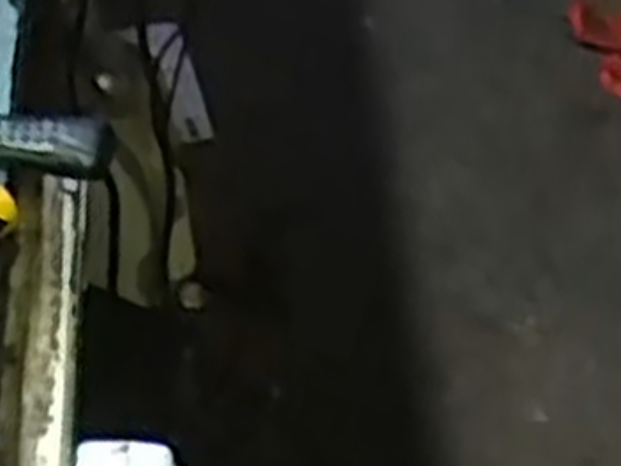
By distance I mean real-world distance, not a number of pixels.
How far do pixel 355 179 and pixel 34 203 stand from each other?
1088mm

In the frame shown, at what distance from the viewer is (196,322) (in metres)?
1.42

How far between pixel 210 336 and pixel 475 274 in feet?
1.00

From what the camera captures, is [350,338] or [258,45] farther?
[258,45]

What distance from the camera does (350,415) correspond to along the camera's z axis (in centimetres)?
138.4

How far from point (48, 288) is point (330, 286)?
1002 millimetres

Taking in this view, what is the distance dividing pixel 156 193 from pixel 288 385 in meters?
0.24

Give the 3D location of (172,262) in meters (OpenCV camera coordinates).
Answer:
(-0.136, 0.029, 1.363)

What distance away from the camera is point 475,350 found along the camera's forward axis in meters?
1.44

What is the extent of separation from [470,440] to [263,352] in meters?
0.23

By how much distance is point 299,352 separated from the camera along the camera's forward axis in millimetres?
1422

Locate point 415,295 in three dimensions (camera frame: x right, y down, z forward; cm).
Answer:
(11.4, 6.8, 150.7)

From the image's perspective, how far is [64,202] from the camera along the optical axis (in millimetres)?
506

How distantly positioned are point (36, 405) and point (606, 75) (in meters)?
1.41

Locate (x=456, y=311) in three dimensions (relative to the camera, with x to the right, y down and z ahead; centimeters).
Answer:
(15.7, 8.5, 149.5)

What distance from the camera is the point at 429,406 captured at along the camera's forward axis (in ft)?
4.56

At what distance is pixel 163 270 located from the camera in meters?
1.40

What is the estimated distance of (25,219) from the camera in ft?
1.63

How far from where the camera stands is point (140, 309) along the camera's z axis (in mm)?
1427
